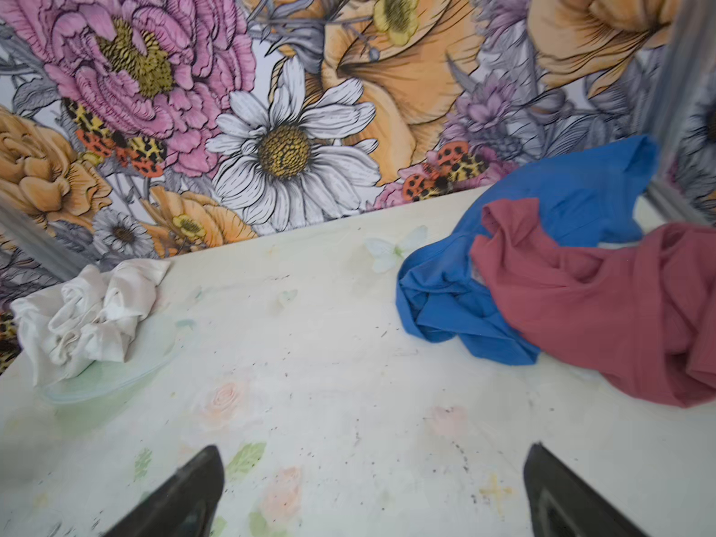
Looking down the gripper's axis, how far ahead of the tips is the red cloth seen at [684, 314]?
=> Roughly 15.2 centimeters.
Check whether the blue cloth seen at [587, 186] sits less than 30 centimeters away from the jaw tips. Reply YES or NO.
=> NO.
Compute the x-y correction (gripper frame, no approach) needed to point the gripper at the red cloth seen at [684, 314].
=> 26.3 centimeters to the right; 4.7 centimeters down.
